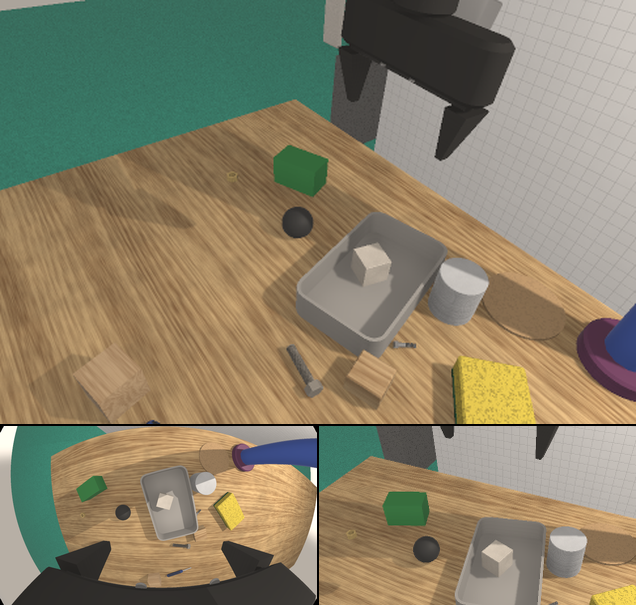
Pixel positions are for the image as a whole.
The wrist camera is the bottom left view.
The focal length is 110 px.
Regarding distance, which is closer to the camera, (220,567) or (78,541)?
(78,541)

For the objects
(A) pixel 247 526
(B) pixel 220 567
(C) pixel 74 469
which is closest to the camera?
(C) pixel 74 469

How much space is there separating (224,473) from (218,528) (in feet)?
0.576

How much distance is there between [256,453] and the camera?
0.543 feet

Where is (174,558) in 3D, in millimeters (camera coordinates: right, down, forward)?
(57, 147, 360)

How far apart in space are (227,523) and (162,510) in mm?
199

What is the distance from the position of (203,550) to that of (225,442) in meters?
0.355

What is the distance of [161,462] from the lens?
26.7 cm

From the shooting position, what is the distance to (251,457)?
19.1cm

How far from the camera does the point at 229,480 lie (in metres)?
0.274

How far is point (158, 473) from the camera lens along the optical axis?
10.77 inches

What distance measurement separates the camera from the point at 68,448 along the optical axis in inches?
9.56

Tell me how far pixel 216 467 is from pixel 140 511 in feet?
0.821

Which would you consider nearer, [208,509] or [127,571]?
[208,509]

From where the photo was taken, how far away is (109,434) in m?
0.239

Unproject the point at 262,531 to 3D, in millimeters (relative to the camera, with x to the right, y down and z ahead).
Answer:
(448, 68, 327)

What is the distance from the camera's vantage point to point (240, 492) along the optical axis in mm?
283
